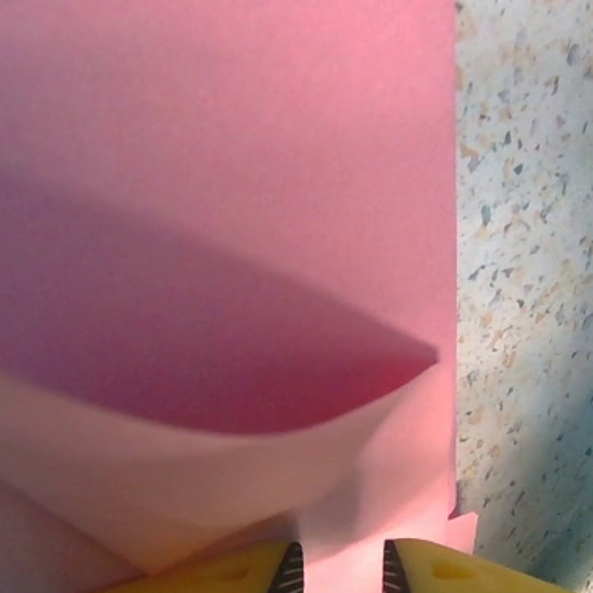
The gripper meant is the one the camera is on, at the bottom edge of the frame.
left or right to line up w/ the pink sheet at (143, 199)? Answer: Left.
